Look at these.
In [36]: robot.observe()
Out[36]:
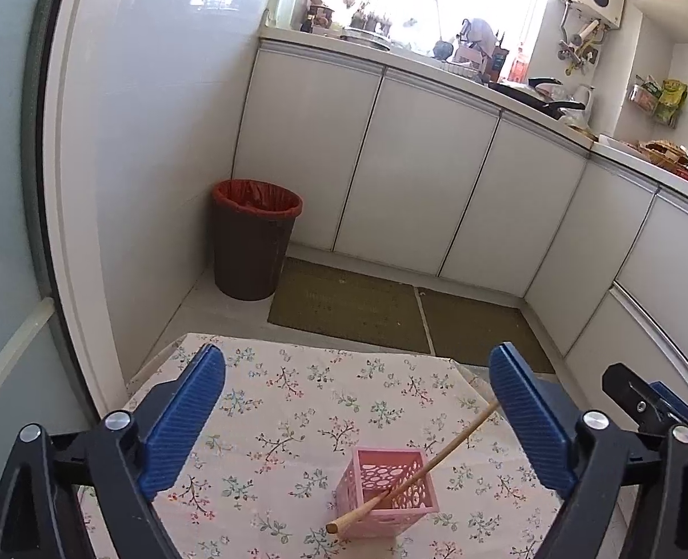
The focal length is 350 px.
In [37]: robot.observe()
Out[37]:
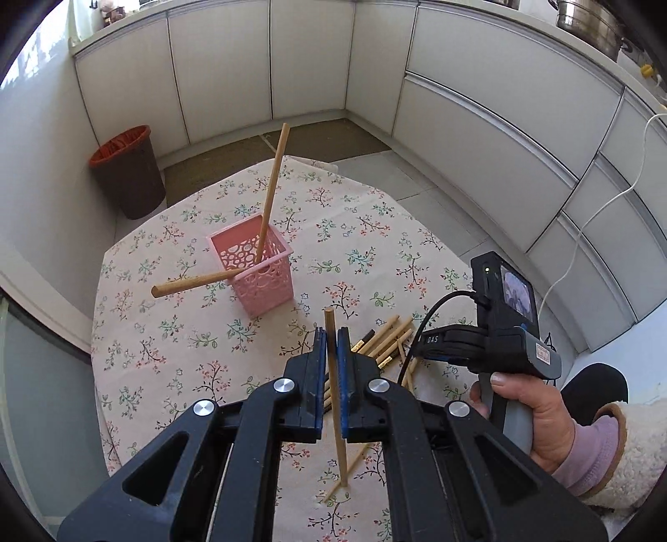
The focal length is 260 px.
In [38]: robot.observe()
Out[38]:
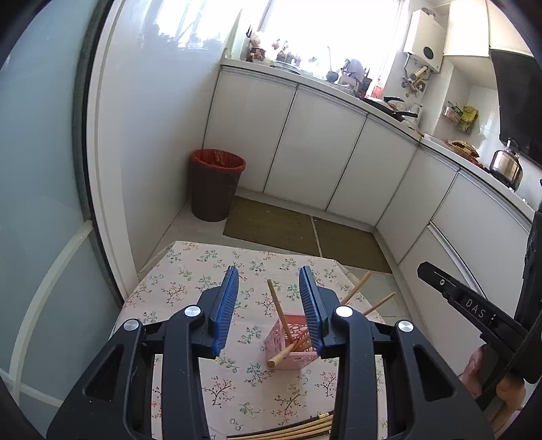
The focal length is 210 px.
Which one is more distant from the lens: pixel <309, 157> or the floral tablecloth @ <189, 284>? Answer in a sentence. Pixel <309, 157> lies farther out.
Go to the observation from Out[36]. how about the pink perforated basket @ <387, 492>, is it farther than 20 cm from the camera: yes
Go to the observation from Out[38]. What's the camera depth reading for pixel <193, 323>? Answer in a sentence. I'd estimate 7.1 cm.
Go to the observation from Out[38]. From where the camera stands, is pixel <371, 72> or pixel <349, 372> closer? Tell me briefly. Pixel <349, 372>, by the look of it.
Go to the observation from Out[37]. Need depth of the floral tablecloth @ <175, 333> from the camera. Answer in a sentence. It's 30.2 cm away.
